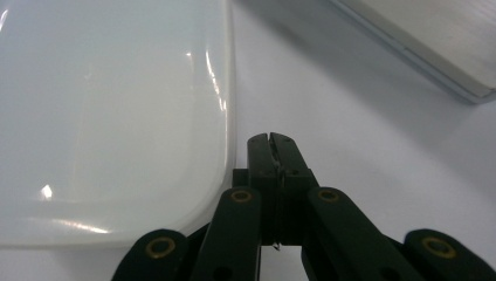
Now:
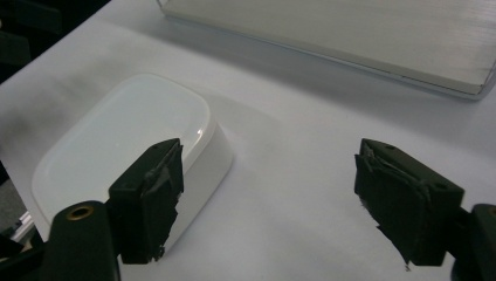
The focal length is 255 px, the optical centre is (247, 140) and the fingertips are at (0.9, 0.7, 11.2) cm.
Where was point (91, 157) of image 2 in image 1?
out of view
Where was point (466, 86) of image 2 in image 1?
[474, 84]
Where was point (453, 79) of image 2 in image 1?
[464, 71]
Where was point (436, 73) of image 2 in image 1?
[448, 57]
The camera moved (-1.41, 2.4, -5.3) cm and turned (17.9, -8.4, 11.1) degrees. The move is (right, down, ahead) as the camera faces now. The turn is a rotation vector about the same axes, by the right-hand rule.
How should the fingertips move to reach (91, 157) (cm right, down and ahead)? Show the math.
In image 1: out of view, so can't triangulate
Depth ≈ 18.0 cm
Right of the camera = (x - centre x) × depth / focal length = (91 - 247) × 18.0 / 255 = -11.0 cm
Down from the camera = (y - centre y) × depth / focal length = (157 - 140) × 18.0 / 255 = 1.2 cm
From the fingertips = (right, down, depth) - fingertips = (-11.0, 1.2, 18.0) - (0.9, 0.7, 11.2) = (-11.9, 0.5, 6.8) cm
Between the fingers? no
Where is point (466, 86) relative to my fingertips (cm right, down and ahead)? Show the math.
In image 1: (474, 84)
Lens distortion: small
With the camera's turn undone = (474, 84) rotated by (-17.9, 8.4, -11.1) degrees = (527, 111)
Disparity in x = 527 - 466 = 61 px
Pixels from centre = 527 - 247 = 280 px
Depth = (focal length × move right - pixels from centre × move ahead) / disparity = (255 × (-1.41) - 280 × (-5.3)) / 61 = (-359.55 - (-1484)) / 61 = 1124.45 / 61 = 18.4 cm
Right of the camera = (x - centre x) × depth / focal length = (466 - 247) × 18.4 / 255 = 15.8 cm
Down from the camera = (y - centre y) × depth / focal length = (86 - 140) × 18.4 / 255 = -3.9 cm
From the fingertips = (right, down, depth) - fingertips = (15.8, -3.9, 18.4) - (0.9, 0.7, 11.2) = (14.9, -4.6, 7.2) cm
Between the fingers? no
